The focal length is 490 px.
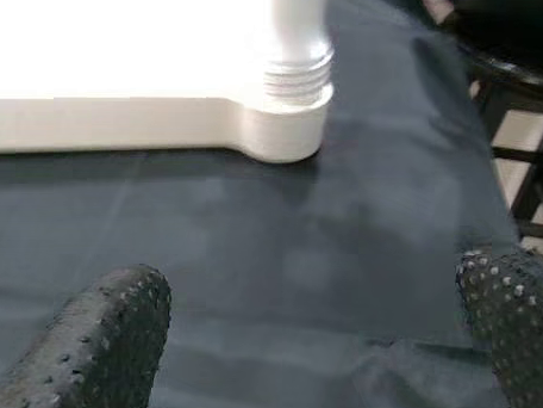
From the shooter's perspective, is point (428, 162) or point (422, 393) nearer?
point (422, 393)

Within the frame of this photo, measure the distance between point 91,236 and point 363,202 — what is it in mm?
152

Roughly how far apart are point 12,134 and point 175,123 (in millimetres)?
95

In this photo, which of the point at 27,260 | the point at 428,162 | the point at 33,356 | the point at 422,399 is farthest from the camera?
the point at 428,162

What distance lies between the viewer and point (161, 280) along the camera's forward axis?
9.7 cm

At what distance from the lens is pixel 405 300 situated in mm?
230

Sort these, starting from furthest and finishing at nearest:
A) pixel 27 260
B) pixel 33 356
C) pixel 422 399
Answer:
1. pixel 27 260
2. pixel 422 399
3. pixel 33 356

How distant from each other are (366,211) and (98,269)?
0.147 m

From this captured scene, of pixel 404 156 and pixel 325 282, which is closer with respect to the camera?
pixel 325 282

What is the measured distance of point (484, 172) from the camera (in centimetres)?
31.1

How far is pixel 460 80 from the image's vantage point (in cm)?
42.1

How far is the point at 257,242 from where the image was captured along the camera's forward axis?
254 mm

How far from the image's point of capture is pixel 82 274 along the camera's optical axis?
0.771 feet

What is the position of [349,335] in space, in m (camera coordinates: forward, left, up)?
(0.215, -0.036, -0.060)

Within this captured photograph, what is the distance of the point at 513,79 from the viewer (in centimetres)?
46.1

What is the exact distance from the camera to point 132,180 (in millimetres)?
285

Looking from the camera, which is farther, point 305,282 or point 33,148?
point 33,148

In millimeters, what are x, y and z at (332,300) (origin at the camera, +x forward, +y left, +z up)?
(229, -29, -46)

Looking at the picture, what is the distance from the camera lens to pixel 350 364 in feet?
0.674

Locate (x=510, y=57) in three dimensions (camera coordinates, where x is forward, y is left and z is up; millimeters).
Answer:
(479, -238, 145)

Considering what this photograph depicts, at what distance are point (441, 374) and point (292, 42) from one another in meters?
0.186

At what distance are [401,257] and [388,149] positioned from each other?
3.94 inches

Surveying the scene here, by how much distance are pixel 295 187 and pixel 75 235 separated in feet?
0.408
